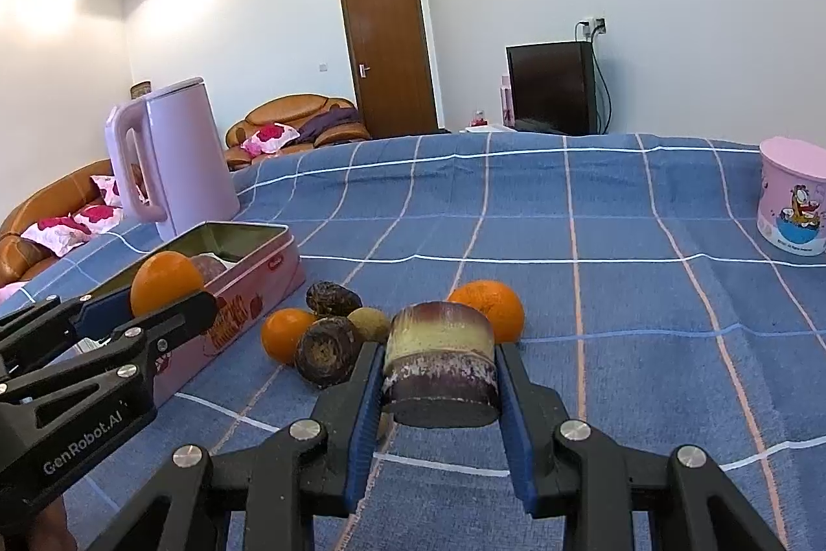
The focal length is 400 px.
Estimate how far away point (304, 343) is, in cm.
21.3
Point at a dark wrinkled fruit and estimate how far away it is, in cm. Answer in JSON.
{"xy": [328, 349], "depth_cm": 21.0}
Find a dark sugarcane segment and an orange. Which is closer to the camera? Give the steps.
Dark sugarcane segment: at (439, 364), depth ~ 9.9 cm
Orange: at (490, 297), depth ~ 21.5 cm
Compare the depths: 9.9 < 21.5
Closer: dark sugarcane segment
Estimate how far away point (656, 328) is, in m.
0.21
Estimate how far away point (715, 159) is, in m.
0.35
